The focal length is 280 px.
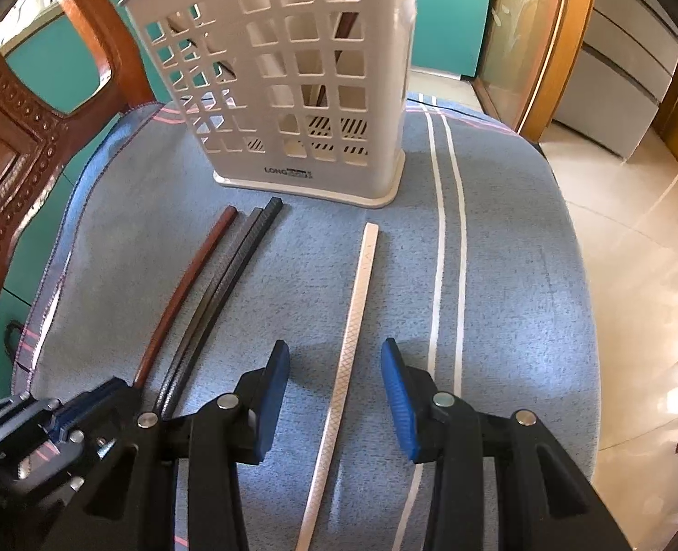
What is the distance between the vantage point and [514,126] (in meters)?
0.693

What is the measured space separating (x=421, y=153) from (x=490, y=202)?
61 millimetres

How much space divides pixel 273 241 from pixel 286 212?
0.022 meters

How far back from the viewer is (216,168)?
179mm

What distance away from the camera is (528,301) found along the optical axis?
0.126 metres

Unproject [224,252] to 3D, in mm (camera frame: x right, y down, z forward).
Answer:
(-67, -14, 155)

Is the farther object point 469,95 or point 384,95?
point 469,95

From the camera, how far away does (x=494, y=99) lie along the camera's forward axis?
0.862 meters

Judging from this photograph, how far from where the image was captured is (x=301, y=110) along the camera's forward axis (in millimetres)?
122

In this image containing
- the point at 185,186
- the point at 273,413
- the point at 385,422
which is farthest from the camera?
the point at 185,186

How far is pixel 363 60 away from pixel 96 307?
0.216 metres

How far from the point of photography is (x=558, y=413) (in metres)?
0.101

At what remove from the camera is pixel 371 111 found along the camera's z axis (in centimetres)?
11.4

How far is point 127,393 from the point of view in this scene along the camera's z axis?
0.108 meters

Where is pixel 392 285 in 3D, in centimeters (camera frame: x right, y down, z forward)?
(2.6, 0.5, 13.7)

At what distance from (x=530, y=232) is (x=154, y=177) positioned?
282 mm

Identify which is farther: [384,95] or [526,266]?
[526,266]

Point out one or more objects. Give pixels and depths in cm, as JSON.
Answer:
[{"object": "blue towel", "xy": [516, 263], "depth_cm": 13.4}, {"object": "white lattice basket", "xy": [296, 93], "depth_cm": 11.3}, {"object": "white chopstick", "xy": [351, 341], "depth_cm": 12.7}]
